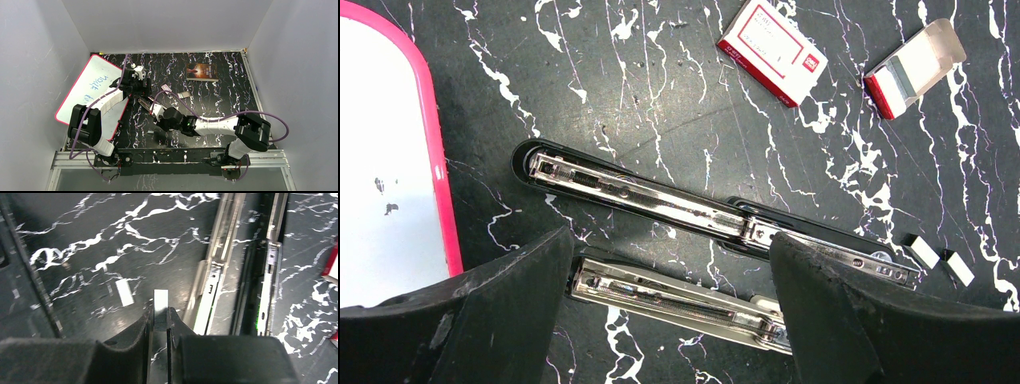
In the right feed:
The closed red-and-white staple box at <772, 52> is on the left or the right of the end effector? right
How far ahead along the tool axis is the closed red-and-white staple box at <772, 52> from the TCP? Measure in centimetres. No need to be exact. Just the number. 13
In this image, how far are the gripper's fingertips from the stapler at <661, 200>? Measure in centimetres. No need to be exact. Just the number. 5
